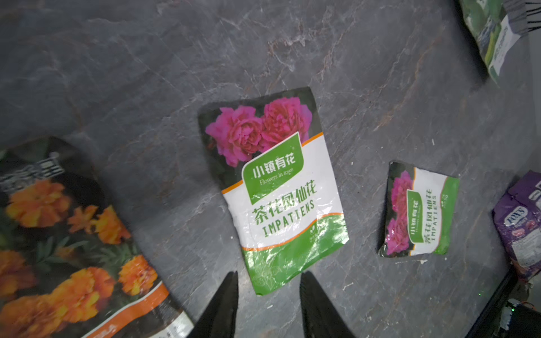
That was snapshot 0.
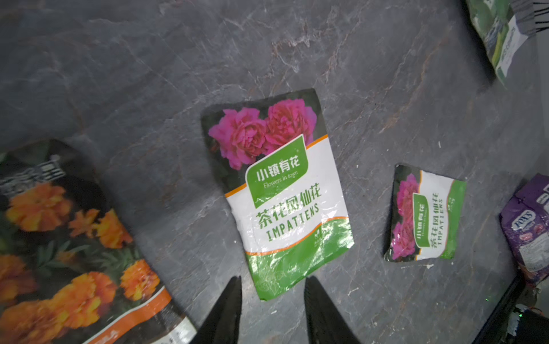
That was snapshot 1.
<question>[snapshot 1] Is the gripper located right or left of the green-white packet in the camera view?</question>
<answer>Left.</answer>
